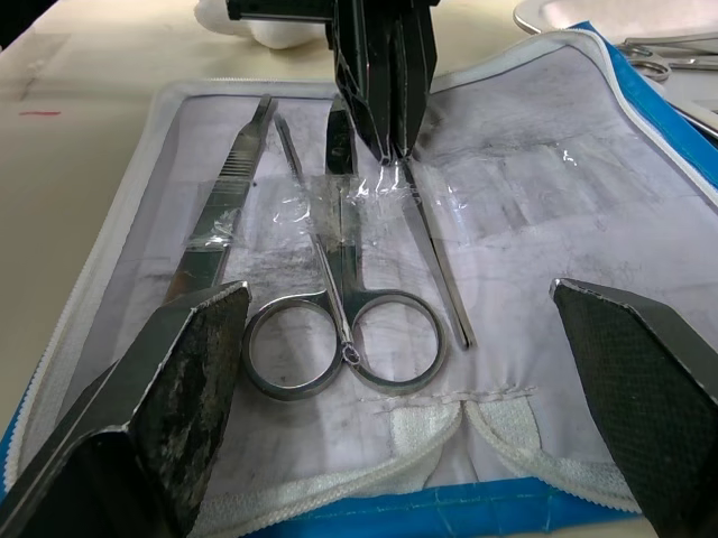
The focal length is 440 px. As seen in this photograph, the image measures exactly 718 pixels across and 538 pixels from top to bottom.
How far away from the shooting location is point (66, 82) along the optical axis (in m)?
0.212

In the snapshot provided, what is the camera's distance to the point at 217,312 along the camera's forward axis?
78 millimetres

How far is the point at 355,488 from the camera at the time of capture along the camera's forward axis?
79mm

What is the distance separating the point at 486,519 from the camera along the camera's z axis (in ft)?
0.251

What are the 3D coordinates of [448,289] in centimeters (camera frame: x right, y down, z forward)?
(2.2, 0.6, 11.1)

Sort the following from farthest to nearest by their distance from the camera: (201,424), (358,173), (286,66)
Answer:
(286,66), (358,173), (201,424)

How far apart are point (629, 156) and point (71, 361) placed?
0.158 meters

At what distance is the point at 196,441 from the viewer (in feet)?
0.218

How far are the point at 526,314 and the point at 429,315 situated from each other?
23 mm

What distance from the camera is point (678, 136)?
139 mm

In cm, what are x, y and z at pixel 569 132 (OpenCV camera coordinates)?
(7.3, -4.6, 15.2)

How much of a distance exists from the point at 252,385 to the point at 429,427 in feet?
0.123

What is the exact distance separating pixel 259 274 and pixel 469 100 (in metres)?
0.108

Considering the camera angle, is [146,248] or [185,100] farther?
[185,100]

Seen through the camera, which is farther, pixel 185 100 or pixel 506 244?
pixel 185 100

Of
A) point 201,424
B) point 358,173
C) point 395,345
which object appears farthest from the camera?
point 358,173

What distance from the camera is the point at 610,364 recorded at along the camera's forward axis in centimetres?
7.5

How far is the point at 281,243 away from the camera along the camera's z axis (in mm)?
120

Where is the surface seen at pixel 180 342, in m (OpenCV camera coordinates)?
(-0.026, 0.011, 0.065)

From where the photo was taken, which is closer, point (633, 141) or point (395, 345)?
point (395, 345)

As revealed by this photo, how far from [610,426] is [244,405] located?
6.9cm

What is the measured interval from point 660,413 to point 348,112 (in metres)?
0.131

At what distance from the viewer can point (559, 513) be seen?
7.8cm
